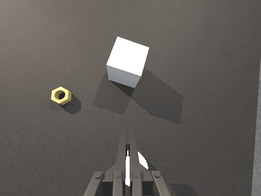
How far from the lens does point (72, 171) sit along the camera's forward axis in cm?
16.3

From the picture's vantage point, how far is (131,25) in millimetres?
249

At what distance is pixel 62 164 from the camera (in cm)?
16.3

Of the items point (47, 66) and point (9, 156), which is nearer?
point (9, 156)

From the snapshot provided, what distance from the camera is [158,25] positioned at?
0.261m

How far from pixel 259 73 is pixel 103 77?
0.394 m

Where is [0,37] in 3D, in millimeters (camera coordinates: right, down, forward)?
(-248, -116, 198)

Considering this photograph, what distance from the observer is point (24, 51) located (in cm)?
19.7

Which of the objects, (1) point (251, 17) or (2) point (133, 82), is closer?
(2) point (133, 82)

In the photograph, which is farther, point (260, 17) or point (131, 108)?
point (260, 17)

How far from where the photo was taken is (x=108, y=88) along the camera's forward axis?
8.03 inches

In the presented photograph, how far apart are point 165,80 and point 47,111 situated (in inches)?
9.21

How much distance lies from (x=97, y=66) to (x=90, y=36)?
0.244 feet

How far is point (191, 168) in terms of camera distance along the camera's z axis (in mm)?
189

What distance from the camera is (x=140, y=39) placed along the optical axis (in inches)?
9.54

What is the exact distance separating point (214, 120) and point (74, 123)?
10.97 inches

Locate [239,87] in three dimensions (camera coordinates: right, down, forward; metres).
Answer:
(0.263, -0.025, 0.250)
